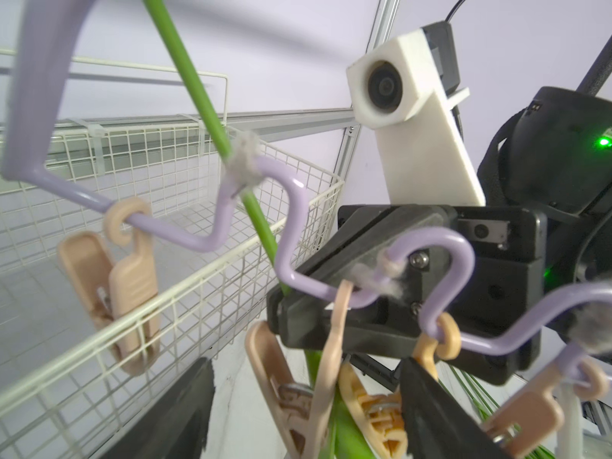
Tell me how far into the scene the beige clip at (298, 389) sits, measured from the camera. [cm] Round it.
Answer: 9 centimetres
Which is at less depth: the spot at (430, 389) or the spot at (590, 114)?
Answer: the spot at (430, 389)
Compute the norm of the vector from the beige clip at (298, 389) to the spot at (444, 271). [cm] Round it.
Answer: 8 centimetres
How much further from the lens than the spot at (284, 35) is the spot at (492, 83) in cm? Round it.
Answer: 15 centimetres
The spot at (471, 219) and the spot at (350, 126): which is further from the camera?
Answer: the spot at (350, 126)
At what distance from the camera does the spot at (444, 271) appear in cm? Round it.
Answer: 11 centimetres
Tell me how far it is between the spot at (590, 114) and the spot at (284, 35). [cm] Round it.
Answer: 32 centimetres
